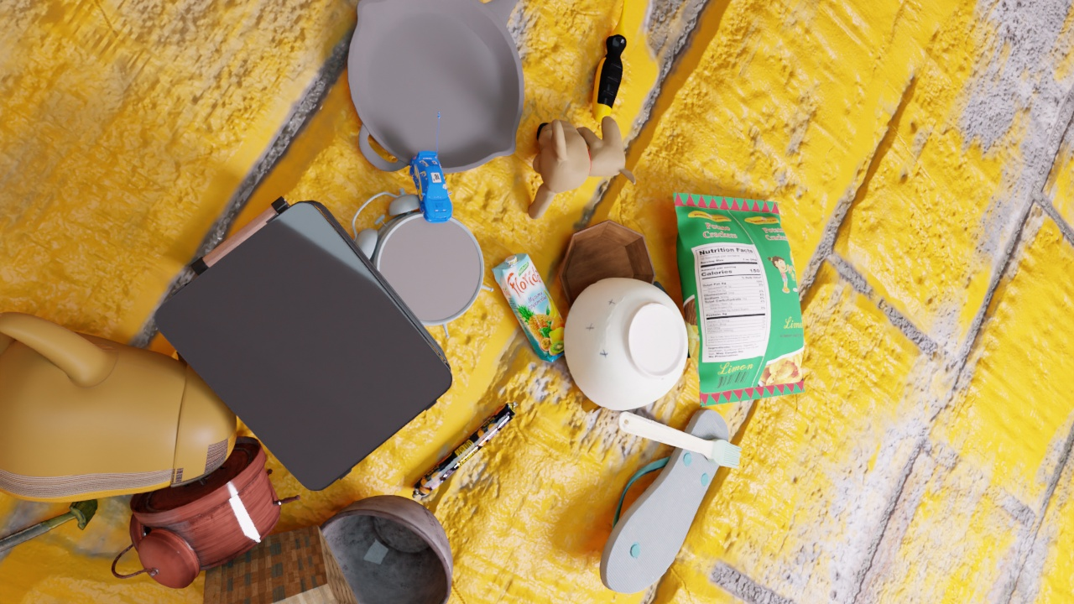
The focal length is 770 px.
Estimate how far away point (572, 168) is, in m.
0.80
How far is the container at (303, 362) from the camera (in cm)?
70.7
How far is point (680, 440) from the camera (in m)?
0.93
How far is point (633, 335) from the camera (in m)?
0.83
